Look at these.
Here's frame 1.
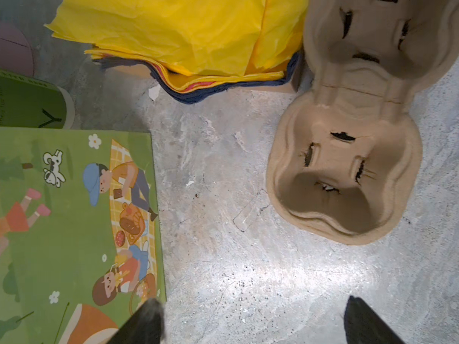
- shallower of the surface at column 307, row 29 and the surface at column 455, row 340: surface at column 307, row 29
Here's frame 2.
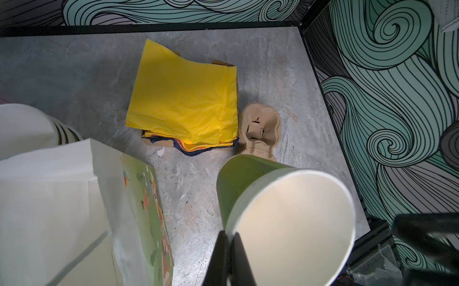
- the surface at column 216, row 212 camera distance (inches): 15.6
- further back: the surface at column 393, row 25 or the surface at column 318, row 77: surface at column 318, row 77
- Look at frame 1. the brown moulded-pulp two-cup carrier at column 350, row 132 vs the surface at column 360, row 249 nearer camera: brown moulded-pulp two-cup carrier at column 350, row 132
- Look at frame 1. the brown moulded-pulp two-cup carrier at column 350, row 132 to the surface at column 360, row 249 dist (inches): 4.9
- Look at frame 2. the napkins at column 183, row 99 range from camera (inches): 15.0
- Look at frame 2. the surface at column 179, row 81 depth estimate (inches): 15.2
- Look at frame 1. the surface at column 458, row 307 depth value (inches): 9.3
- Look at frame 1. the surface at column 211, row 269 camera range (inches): 12.5
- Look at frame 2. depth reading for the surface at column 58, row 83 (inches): 14.1
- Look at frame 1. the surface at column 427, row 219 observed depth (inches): 9.3
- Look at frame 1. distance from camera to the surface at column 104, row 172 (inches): 10.1
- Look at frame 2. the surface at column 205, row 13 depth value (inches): 19.1
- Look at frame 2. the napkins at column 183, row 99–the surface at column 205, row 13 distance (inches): 11.6
